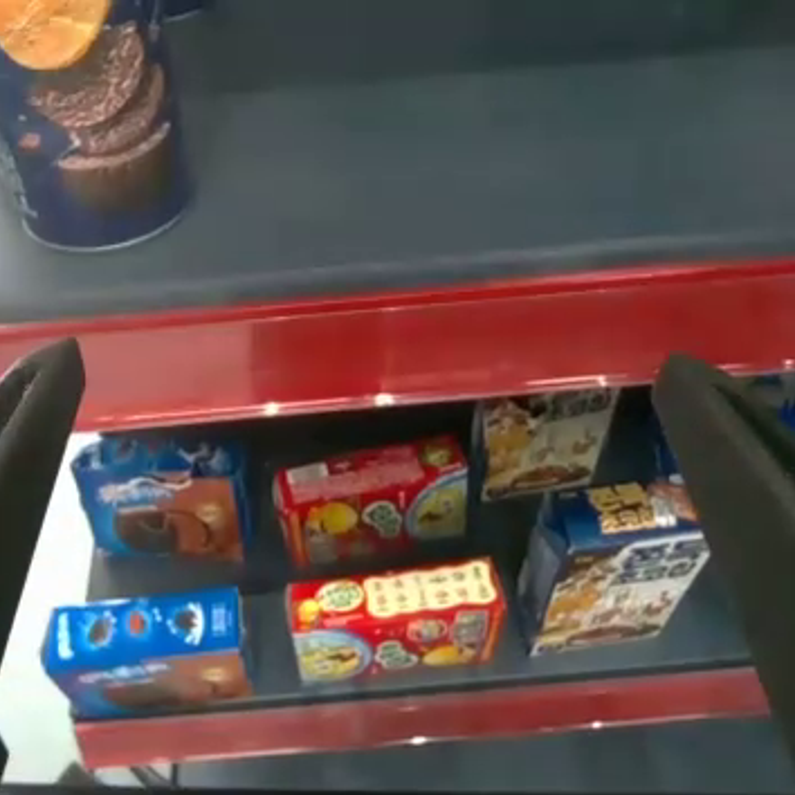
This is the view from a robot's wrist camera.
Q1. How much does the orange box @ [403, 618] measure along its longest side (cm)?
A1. ~14.6 cm.

